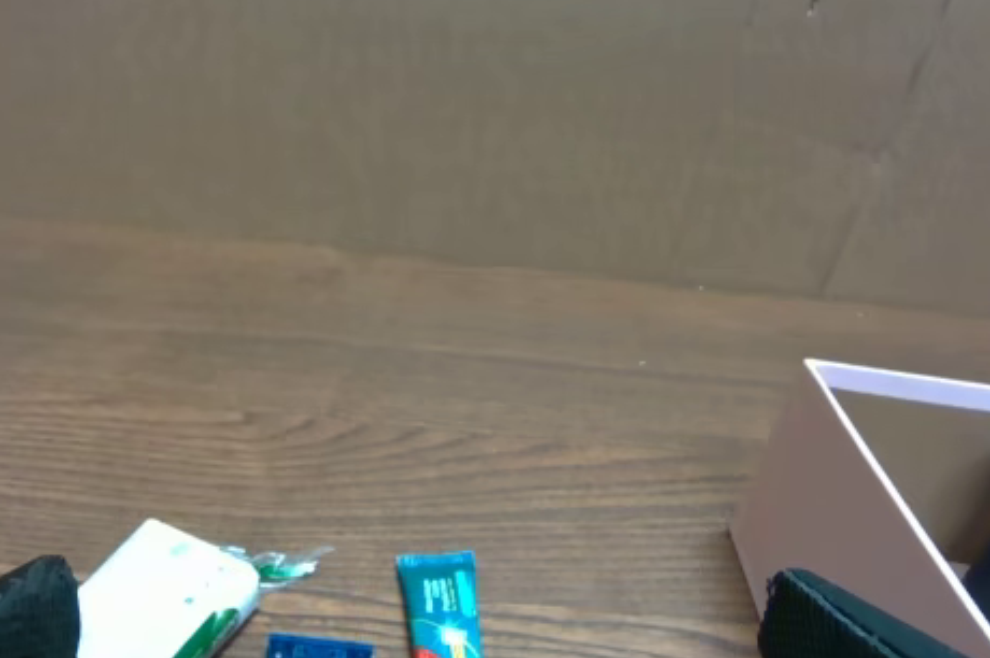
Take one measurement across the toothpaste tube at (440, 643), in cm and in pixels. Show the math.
Actual size ≈ 2.6 cm
Edge pixels: (411, 646), (480, 639)
Size in pixels = √((480 − 411)² + (646 − 639)²) = 69 px
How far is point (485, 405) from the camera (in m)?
0.432
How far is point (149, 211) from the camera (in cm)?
59.7
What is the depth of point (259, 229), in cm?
60.4
